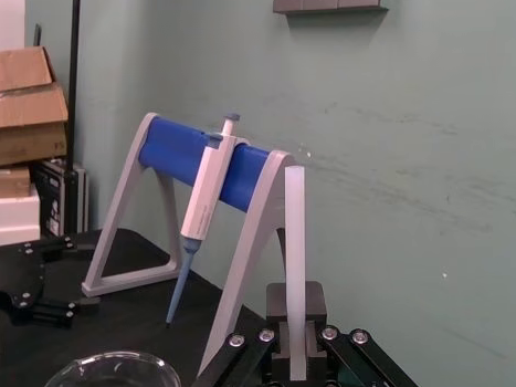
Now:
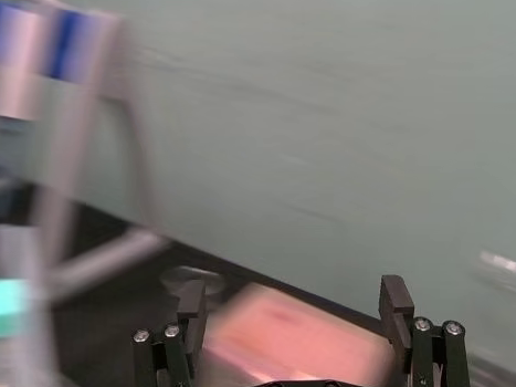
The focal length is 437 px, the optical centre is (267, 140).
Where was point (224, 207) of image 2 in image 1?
[368, 313]
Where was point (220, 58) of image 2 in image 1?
[371, 163]
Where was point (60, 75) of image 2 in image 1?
[235, 203]
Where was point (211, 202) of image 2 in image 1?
[354, 305]
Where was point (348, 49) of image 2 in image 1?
[512, 167]
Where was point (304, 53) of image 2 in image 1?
[461, 167]
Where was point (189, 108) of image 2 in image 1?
[337, 208]
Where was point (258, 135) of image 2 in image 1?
[407, 244]
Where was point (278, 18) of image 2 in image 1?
[434, 129]
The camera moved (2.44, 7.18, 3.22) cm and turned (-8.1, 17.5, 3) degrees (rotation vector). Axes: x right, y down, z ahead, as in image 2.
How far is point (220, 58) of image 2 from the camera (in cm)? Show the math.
In image 1: (371, 163)
Lens distortion: small
With the camera's turn undone = (371, 163) rotated by (8.1, -17.5, -3) degrees = (235, 99)
Shift in y = 99 - 58 = 41 px
Pixels from centre = 99 - 140 = -41 px
Depth = (focal length * move down - pixels from centre * move ahead) / shift = (437 * 7.18 - (-41) * 3.22) / 41 = (3137.66 - (-132.02)) / 41 = 3269.68 / 41 = 79.7 cm
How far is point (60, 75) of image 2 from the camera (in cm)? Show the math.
In image 1: (235, 203)
Lens distortion: small
With the camera's turn undone = (235, 203) rotated by (8.1, -17.5, -3) degrees = (96, 148)
Shift in y = 148 - 75 = 73 px
Pixels from centre = 148 - 140 = 8 px
Depth = (focal length * move down - pixels from centre * move ahead) / shift = (437 * 7.18 - 8 * 3.22) / 73 = (3137.66 - 25.76) / 73 = 3111.9 / 73 = 42.6 cm
